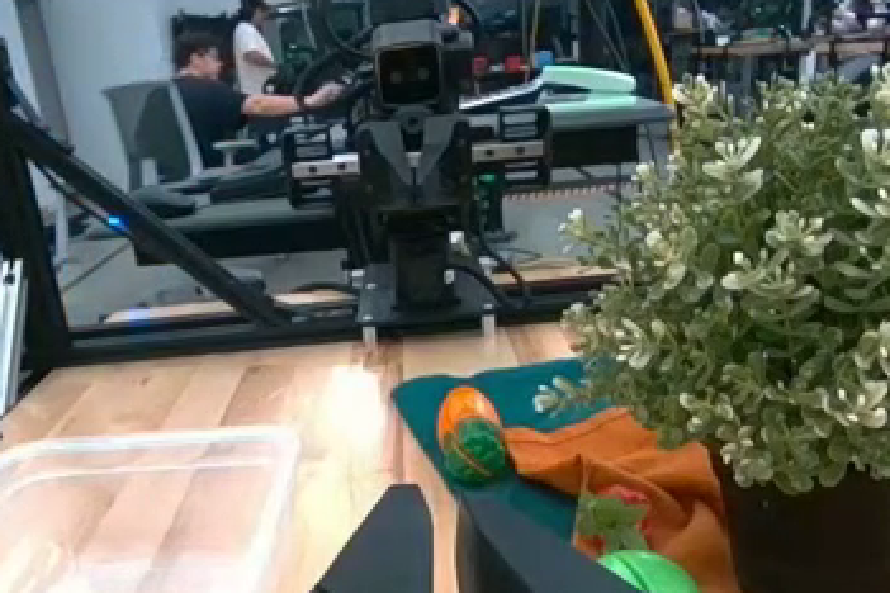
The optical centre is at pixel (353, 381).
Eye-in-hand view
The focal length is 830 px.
Give the 3D coordinates of the plant relative to the camera origin, in inches, with the axis convention x right, y down, z forward.
Answer:
[6.4, -0.8, 10.2]
